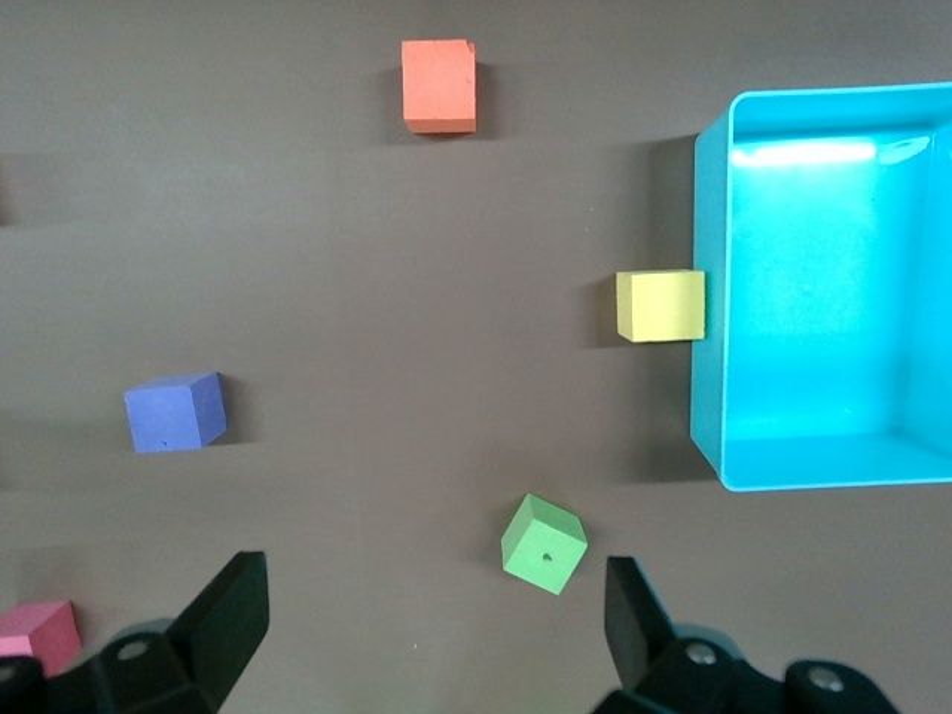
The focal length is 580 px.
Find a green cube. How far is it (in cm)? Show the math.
Pixel: (543, 543)
Opposite edges: (525, 580), (561, 508)
Size in pixels = sqrt((561 - 525)^2 + (580 - 508)^2) = 80 px
Real size: about 7.9 cm
Distance from the camera = focal length * real size / size in pixels = 580 * 7.9 / 80 = 57.3 cm
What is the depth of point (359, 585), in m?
0.62
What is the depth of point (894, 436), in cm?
56.8
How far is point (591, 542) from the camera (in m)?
0.61
